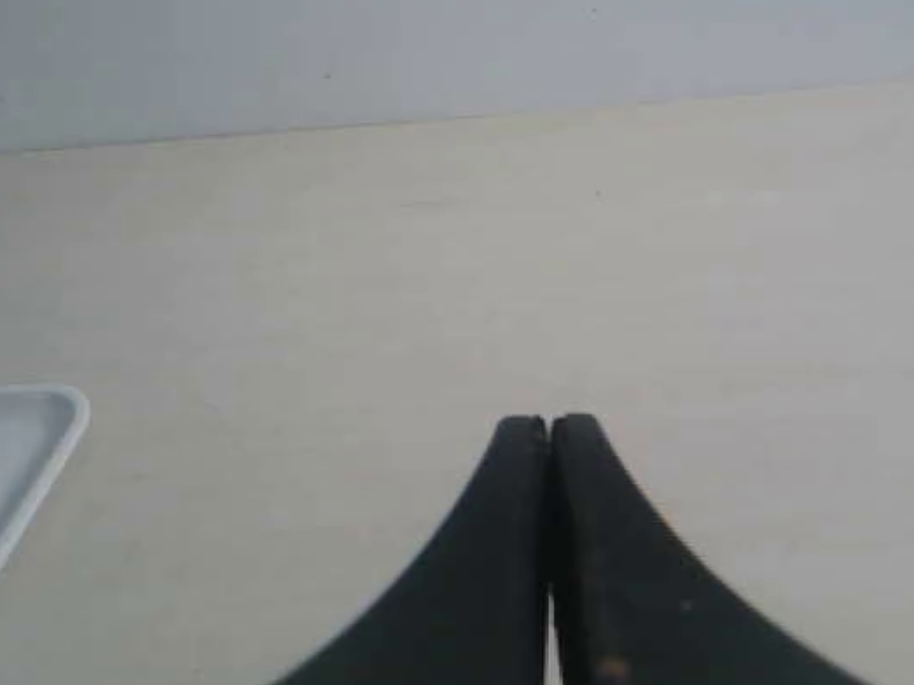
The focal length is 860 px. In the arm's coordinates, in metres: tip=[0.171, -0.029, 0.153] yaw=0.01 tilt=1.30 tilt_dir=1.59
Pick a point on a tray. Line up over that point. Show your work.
Tray: at (60, 425)
Going straight down, the gripper lands: below the picture
Error right in the picture ≈ -0.228 m
Error up in the picture ≈ 0.200 m
Picture right, in the arm's axes = (cos(yaw), sin(yaw)) = (cos(0.01), sin(0.01)) = (1.000, 0.010)
Picture up, in the arm's axes = (-sin(yaw), cos(yaw)) = (-0.010, 1.000)
Move = error right · picture right + error up · picture up = -0.228 · (1.000, 0.010) + 0.200 · (-0.010, 1.000) = (-0.230, 0.198) m
New position = tip + move = (0.171, -0.029) + (-0.230, 0.198) = (-0.059, 0.169) m
Length of the move = √((-0.230)² + 0.198²) = 0.303 m
Lined up to begin with (within 0.02 m)? 0.303 ≥ 0.02, so no
